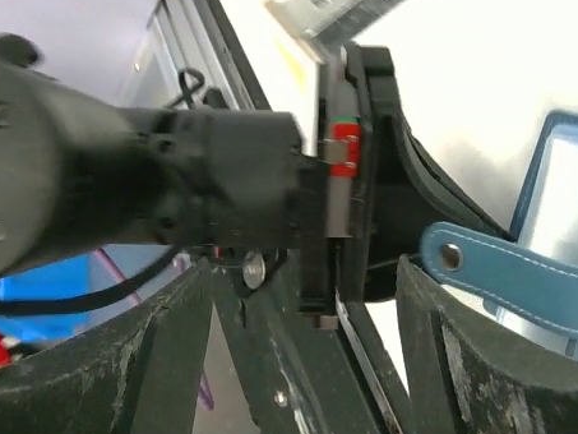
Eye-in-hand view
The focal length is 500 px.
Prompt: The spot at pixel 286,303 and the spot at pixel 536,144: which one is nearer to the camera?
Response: the spot at pixel 536,144

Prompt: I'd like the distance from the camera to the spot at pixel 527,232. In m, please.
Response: approx. 0.235 m

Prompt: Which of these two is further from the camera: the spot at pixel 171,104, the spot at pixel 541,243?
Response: the spot at pixel 171,104

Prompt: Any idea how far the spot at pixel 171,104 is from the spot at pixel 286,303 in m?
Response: approx. 0.285 m

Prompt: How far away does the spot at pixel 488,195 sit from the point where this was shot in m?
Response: approx. 0.253 m

